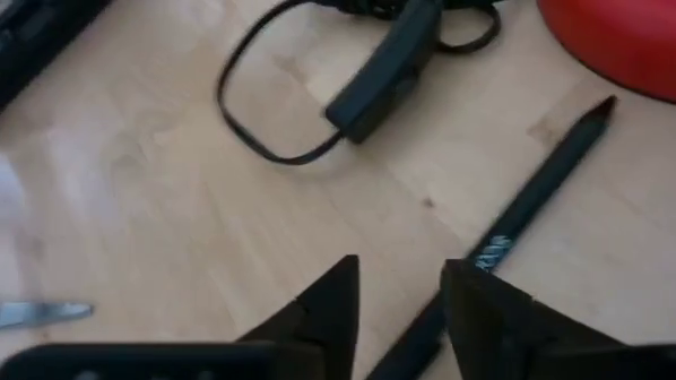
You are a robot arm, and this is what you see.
1. If every pixel's y is replaced by the image height minus y, which side of the scissors at (24, 314) does the black pen at (392, 377) land on, left or right? Answer in JSON.
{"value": "right"}
2. Picture this frame reflected across its horizontal center line. On which side of the scissors at (24, 314), right or left, does the black pen at (392, 377) land? Answer in JSON.
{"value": "right"}
3. In a camera coordinate system whose z axis points into the scene, would the scissors at (24, 314) sit at a lower z than the black pen at (392, 377)? Answer in JSON.
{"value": "no"}
4. By the rule that equal-sized things look smaller with distance, which of two equal-sized objects at these positions would seem smallest, the scissors at (24, 314) or the black pen at (392, 377)? Answer in JSON.
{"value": "the scissors"}
